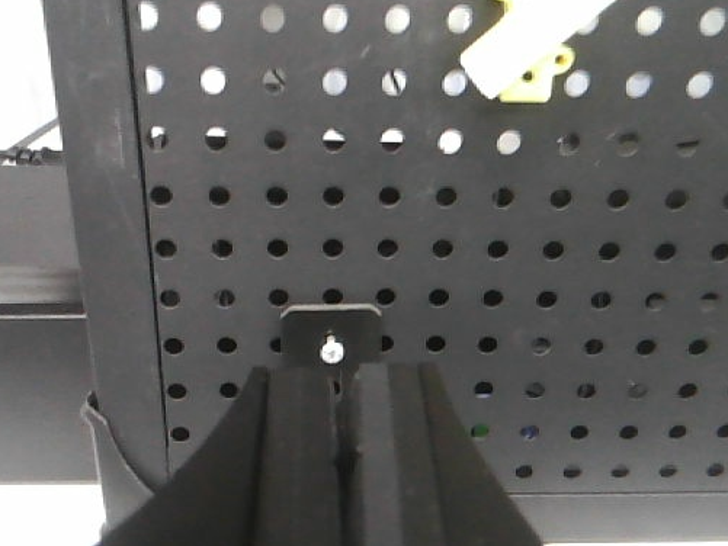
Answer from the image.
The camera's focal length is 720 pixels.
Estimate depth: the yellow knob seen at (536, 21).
The camera is 0.151 metres from the yellow knob seen at (536, 21).
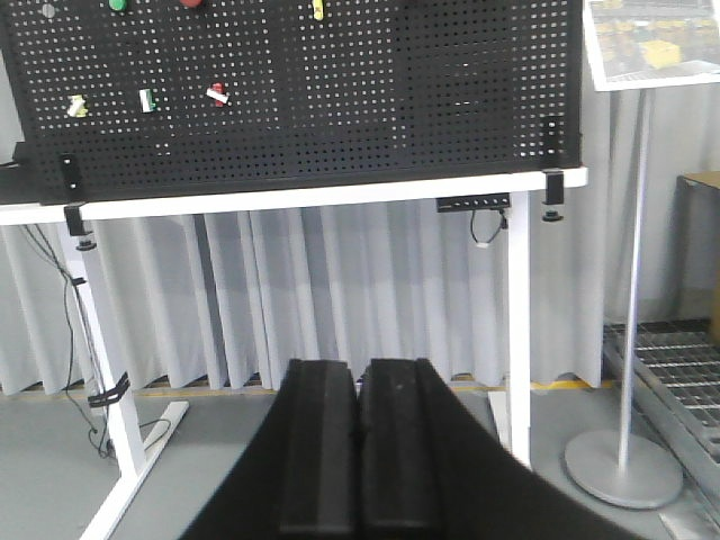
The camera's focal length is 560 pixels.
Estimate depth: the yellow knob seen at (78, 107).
The camera is 0.990 metres from the yellow knob seen at (78, 107).
